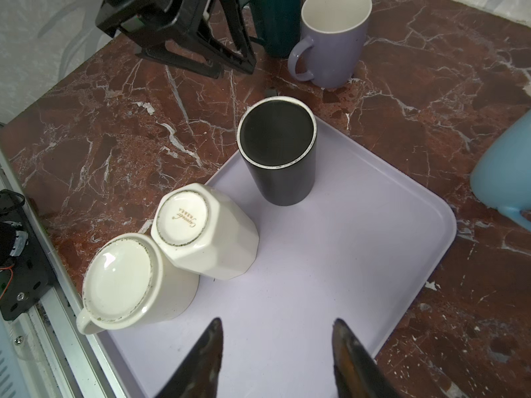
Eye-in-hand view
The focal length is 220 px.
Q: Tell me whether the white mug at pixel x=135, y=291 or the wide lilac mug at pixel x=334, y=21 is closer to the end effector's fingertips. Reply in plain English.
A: Comparing the white mug at pixel x=135, y=291 with the wide lilac mug at pixel x=334, y=21, the fingertips are nearer to the white mug.
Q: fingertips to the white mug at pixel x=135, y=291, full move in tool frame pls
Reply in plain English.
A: The TCP reaches the white mug at pixel x=135, y=291 after a tool-frame translation of 12.8 cm left, 7.1 cm down and 8.3 cm forward.
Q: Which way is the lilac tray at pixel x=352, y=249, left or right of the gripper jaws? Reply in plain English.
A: In this image, the lilac tray sits on the gripper's right.
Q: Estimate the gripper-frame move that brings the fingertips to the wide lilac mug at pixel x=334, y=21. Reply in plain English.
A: In the end effector's own frame, reaching the wide lilac mug at pixel x=334, y=21 takes a move of 8.3 cm right, 16.1 cm up and 34.0 cm forward.
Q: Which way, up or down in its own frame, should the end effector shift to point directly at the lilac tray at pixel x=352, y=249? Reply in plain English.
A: To aim directly at the lilac tray at pixel x=352, y=249, the end effector must shift, in its own frame, down.
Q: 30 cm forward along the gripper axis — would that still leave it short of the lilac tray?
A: No
